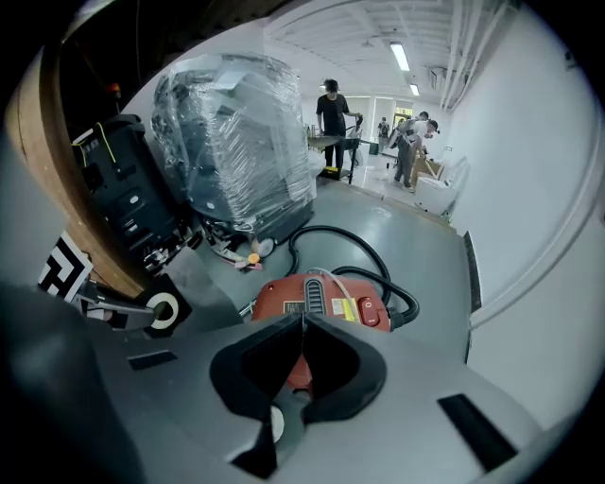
Give the depth of the spot at pixel x=254, y=171 relative to the camera. Tell me briefly.
56.7 centimetres.
From the camera, how far is the spot at pixel x=406, y=174? Tell me briefly.
Roughly 235.4 centimetres from the viewpoint.
Measured from the camera, is the spot at pixel x=408, y=182 farther than the spot at pixel x=388, y=327?
yes
I need the actual distance from the spot at pixel x=406, y=174 to the spot at pixel x=285, y=212, not the on-screen one. Tell me briefly.
Best guess: 297.9 centimetres.
Along the optical axis, what's the offset from the spot at pixel x=212, y=243 to the spot at pixel x=394, y=181? Tell me briefly.
170.9 centimetres behind.
Give me the range from the camera to the spot at pixel x=285, y=212. Tell me briefly.
It's roughly 83.5 centimetres from the lens.
